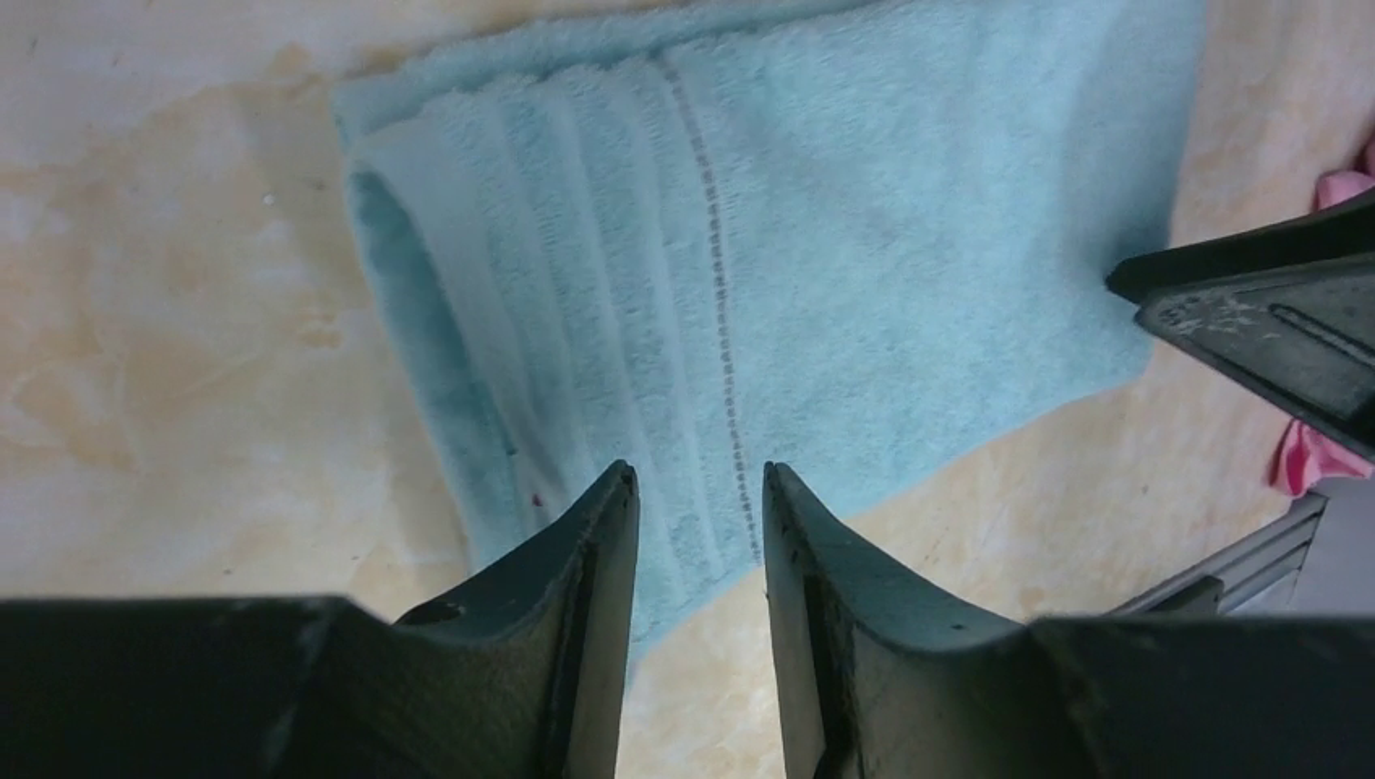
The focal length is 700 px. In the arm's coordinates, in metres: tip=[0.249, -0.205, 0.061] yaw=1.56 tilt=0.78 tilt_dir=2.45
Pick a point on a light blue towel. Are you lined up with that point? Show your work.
Light blue towel: pixel (746, 226)
Where the gripper would land if it went straight down: (617, 425)
Error right in the picture ~ 0.037 m
Error up in the picture ~ 0.049 m
Picture right, in the arm's axes = (cos(yaw), sin(yaw)) = (cos(1.56), sin(1.56)) = (0.011, 1.000)
Picture up, in the arm's axes = (-sin(yaw), cos(yaw)) = (-1.000, 0.011)
Move = error right * picture right + error up * picture up = 0.037 * (0.011, 1.000) + 0.049 * (-1.000, 0.011) = (-0.049, 0.038) m
Target = tip + move = (0.249, -0.205) + (-0.049, 0.038) = (0.200, -0.167) m
Length of the move = sqrt((-0.049)**2 + 0.038**2) = 0.062 m
Lined up (within 0.02 m)? 0.062 >= 0.02, so no
